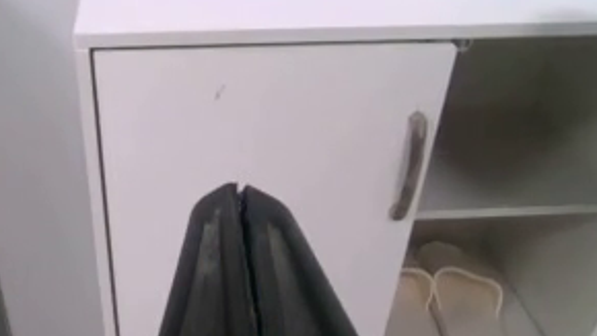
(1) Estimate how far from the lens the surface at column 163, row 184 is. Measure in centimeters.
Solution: roughly 46.2 cm
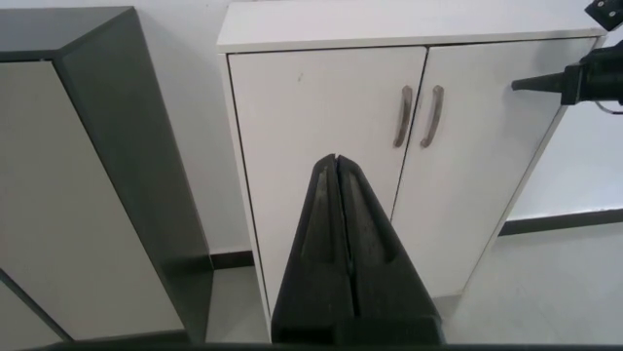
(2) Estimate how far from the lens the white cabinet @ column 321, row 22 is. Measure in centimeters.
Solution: roughly 39.9 cm
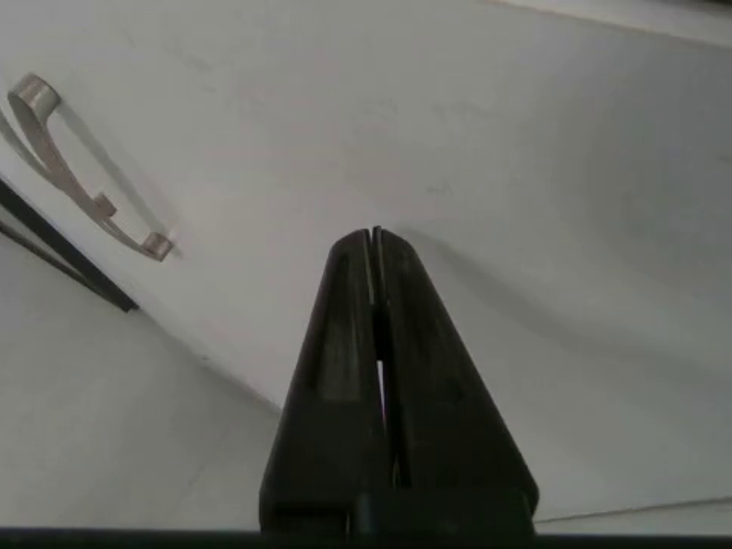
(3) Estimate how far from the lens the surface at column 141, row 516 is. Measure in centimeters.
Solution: roughly 72.9 cm
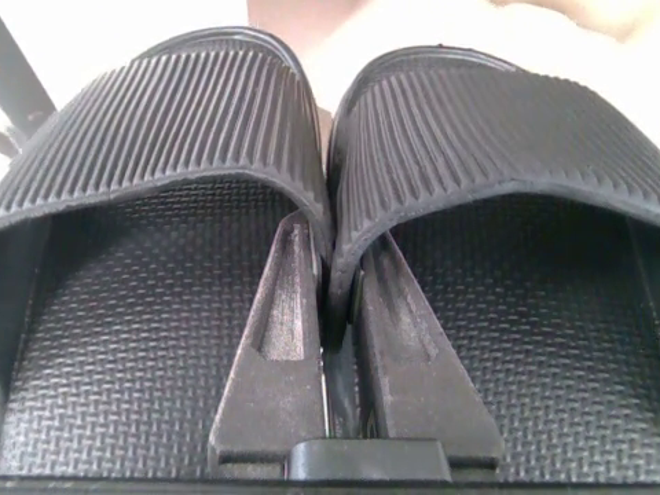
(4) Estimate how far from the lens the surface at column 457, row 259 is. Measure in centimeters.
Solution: roughly 12.6 cm
